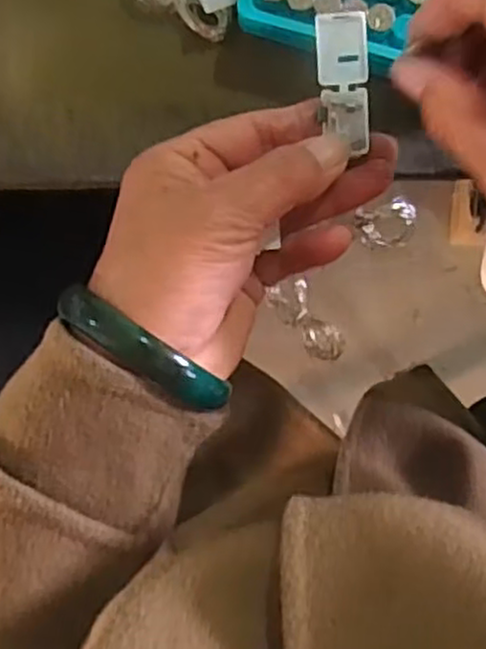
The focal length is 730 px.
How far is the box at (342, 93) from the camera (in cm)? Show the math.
Edge pixels: (344, 11), (351, 158)
True size: about 5.7 cm
Apparent size = sqrt((351 - 344)^2 + (158 - 11)^2) = 147 px
Depth = focal length * true size / apparent size = 730 * 5.7 / 147 = 28.3 cm
